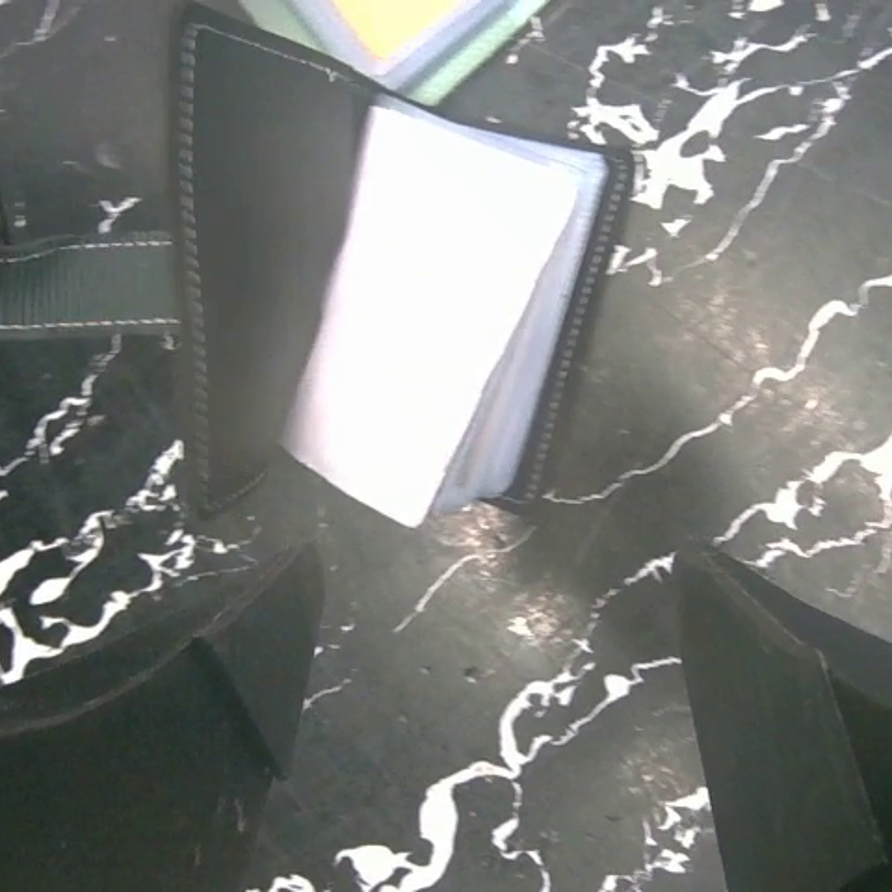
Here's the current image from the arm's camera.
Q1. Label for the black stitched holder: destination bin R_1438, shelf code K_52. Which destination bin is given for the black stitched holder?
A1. R_1438

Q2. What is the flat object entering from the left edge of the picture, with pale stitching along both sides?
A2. A dark grey-green strap

Q3. Would the grey-green strap at (x=32, y=288) remain out ahead of the end effector after it moves 3cm forward? Answer yes or no.
A3. yes

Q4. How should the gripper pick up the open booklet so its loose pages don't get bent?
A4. Gently, by its dark cover

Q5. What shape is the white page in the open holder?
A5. The white page is roughly rectangular.

